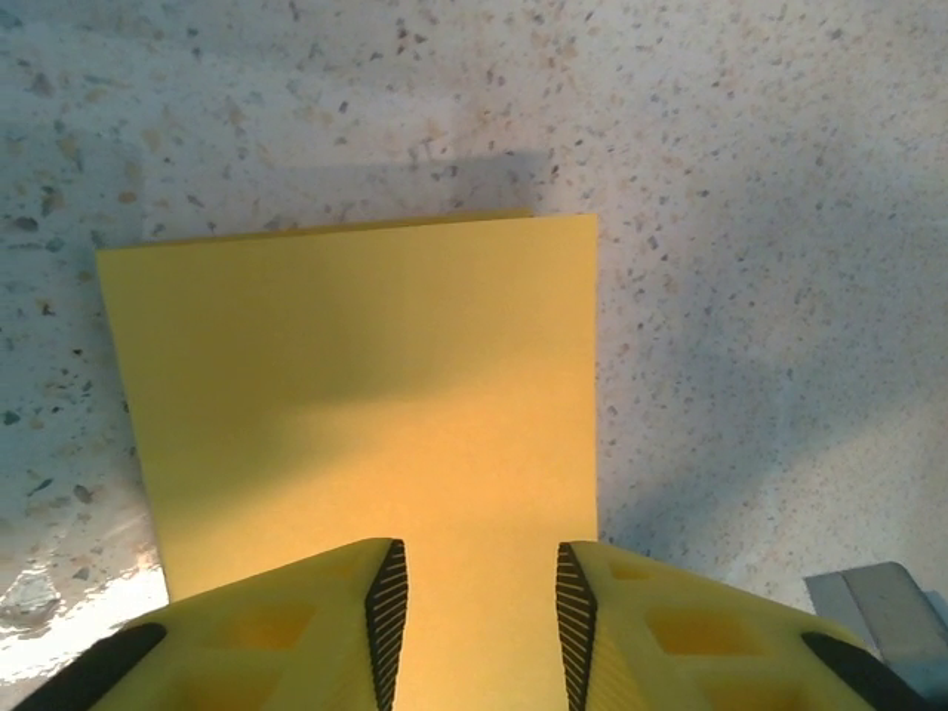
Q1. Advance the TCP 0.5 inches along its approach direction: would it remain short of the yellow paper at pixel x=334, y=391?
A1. yes

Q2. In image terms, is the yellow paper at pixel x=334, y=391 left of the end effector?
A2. yes

